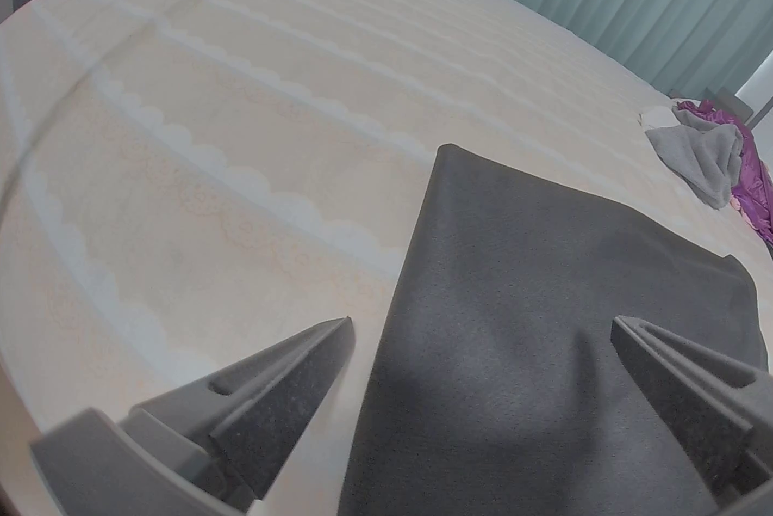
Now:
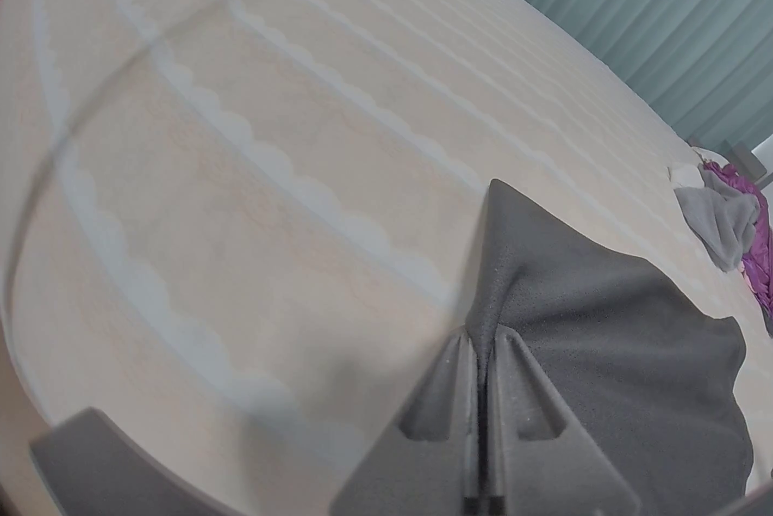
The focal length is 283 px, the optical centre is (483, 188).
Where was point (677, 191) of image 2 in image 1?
[648, 133]
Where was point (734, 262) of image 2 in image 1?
[723, 196]
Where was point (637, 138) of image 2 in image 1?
[601, 89]
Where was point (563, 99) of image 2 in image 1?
[505, 57]
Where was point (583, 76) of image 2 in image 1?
[537, 39]
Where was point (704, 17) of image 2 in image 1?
out of view
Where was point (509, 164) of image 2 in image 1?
[424, 113]
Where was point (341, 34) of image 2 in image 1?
[257, 29]
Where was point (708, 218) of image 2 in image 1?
[686, 154]
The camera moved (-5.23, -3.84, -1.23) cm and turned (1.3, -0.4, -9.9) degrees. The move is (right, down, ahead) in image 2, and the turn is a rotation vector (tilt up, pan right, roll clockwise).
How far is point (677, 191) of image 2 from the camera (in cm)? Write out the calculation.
Match in image 1: (648, 133)
Lens distortion: too large to triangulate
Depth by eye: about 44.2 cm
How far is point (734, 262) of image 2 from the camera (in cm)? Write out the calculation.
Match in image 1: (723, 196)
Lens distortion: too large to triangulate
Depth by eye: about 37.1 cm
